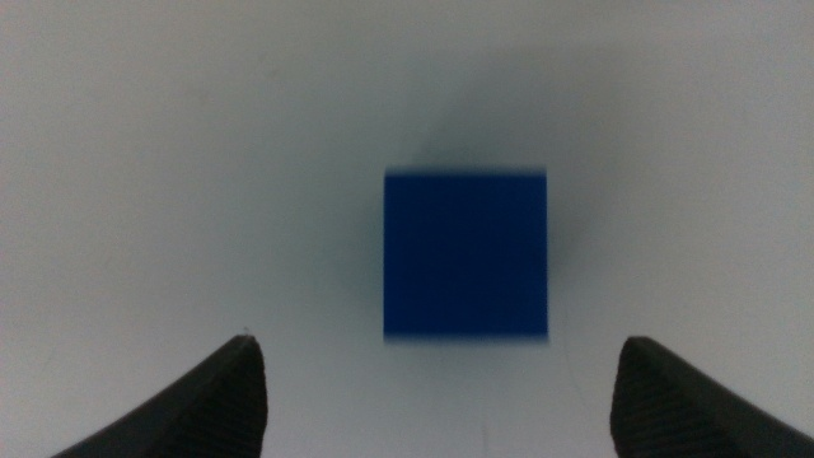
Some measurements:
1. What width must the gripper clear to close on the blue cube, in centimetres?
The breadth of the blue cube is about 4.9 cm.
